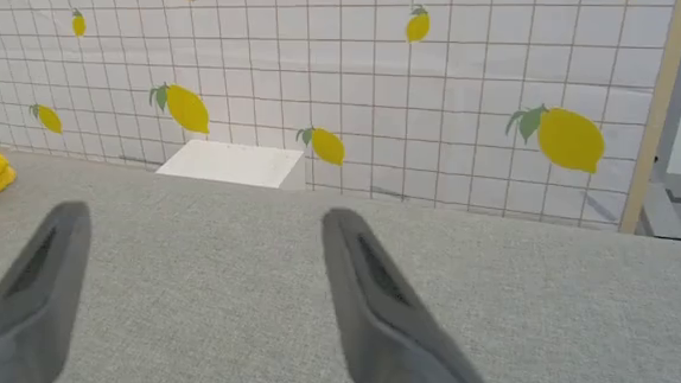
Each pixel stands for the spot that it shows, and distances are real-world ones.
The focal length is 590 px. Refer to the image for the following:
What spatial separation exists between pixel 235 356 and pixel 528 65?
66.3cm

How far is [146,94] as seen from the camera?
1.001 meters

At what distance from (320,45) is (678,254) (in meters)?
0.595

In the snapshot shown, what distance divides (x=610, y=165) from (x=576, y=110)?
88mm

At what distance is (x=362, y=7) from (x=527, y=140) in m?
0.288

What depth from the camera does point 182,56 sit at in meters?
0.945

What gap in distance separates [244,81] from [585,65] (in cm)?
46.3

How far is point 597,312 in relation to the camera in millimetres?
336

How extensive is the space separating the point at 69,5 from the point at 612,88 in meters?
0.832

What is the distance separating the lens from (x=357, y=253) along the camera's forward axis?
0.326 ft

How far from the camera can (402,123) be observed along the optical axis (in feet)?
3.009

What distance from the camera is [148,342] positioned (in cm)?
29.4

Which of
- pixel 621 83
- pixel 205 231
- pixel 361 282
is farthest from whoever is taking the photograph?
pixel 621 83

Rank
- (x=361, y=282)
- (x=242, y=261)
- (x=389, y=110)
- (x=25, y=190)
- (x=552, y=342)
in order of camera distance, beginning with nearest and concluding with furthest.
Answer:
1. (x=361, y=282)
2. (x=552, y=342)
3. (x=242, y=261)
4. (x=25, y=190)
5. (x=389, y=110)

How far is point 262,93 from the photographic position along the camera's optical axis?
3.101 ft

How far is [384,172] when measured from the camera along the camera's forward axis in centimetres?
96.4

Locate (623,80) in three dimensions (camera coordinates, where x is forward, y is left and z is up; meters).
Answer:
(0.818, -0.337, 0.138)

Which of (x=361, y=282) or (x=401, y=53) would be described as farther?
(x=401, y=53)

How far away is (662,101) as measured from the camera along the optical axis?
818mm

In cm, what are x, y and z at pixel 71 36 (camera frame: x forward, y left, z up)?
(97.8, 47.8, 28.4)

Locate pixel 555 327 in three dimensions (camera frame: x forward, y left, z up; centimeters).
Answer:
(32.3, -10.1, -6.6)

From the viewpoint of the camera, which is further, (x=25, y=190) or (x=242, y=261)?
(x=25, y=190)

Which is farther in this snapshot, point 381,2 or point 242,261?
point 381,2
